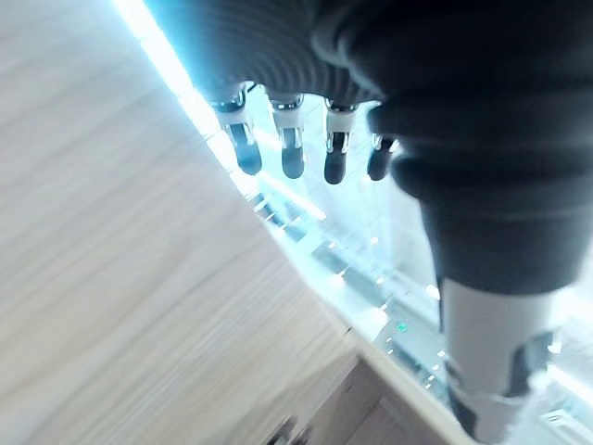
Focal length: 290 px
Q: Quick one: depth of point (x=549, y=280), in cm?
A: 6.2
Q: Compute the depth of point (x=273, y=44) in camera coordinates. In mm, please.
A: 70
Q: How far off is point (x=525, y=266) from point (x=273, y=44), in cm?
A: 7.6
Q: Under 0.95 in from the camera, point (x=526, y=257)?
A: nope
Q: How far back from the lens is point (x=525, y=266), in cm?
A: 6.1
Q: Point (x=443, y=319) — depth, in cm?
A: 8.7
